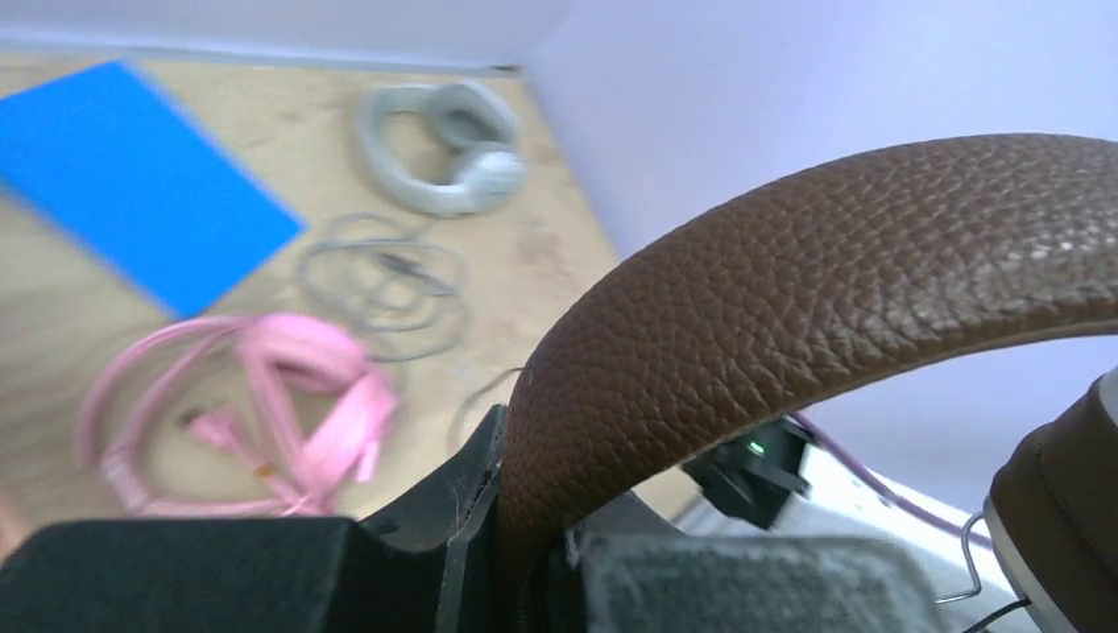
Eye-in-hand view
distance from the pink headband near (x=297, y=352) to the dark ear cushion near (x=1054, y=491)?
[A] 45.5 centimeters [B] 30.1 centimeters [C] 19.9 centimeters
A

